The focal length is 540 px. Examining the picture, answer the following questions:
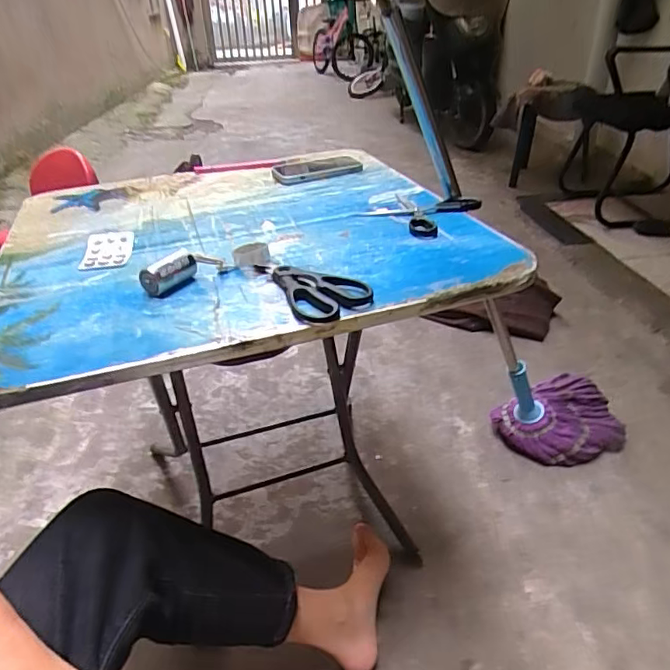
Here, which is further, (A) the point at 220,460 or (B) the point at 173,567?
(A) the point at 220,460

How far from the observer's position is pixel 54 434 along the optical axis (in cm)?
122.1

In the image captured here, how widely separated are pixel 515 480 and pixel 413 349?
509 millimetres

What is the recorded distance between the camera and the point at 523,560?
2.966ft

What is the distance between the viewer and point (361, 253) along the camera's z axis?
64.5 centimetres

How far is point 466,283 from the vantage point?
0.552 metres

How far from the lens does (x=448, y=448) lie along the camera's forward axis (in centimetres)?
113.2

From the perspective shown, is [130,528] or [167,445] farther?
[167,445]

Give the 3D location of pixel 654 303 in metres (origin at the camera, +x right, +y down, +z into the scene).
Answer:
(0.911, -0.090, 1.531)

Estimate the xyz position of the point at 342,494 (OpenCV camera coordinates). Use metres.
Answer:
(0.015, 0.314, 1.055)

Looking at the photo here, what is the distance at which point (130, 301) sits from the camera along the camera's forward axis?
1.856 ft

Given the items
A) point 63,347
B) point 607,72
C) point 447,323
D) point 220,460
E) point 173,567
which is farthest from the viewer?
point 607,72

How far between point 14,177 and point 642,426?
8.761ft

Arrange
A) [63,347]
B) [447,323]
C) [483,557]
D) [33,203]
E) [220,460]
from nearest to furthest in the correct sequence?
[63,347] < [33,203] < [483,557] < [220,460] < [447,323]

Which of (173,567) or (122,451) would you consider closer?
(173,567)

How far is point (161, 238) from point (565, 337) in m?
1.142

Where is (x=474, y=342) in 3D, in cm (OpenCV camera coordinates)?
(38.6, 2.0, 148.4)

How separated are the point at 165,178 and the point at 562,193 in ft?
6.414

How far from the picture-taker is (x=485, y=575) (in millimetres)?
885

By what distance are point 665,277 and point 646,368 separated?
0.484 metres

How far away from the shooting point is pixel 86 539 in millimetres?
512

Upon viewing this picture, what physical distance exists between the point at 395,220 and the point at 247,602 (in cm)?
50.9

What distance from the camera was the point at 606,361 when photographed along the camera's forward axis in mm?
1344
